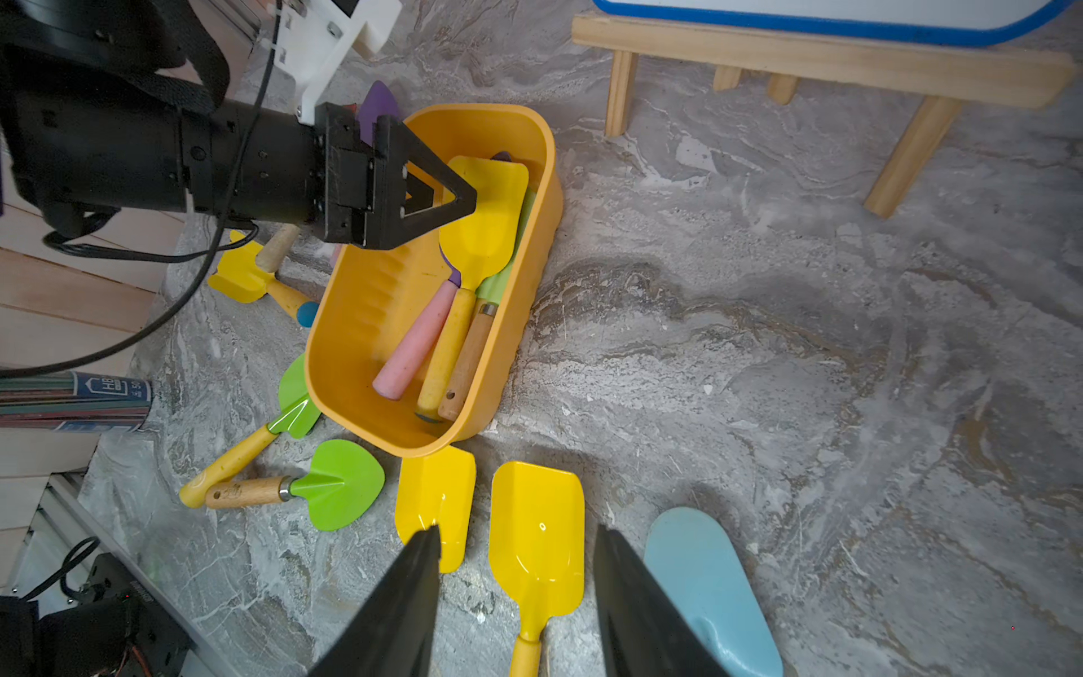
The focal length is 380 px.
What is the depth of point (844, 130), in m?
0.25
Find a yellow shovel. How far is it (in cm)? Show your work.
Location: (539, 515)
Opposite edges: (491, 569), (583, 569)
Size in the image = 583 − 491 = 92 px
Physical size ≈ 6.4 cm
Distance from the camera = focal length × physical size / size in the image = 380 × 6.4 / 92 = 26.4 cm
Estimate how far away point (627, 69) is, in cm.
26.8
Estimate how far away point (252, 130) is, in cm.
18.9
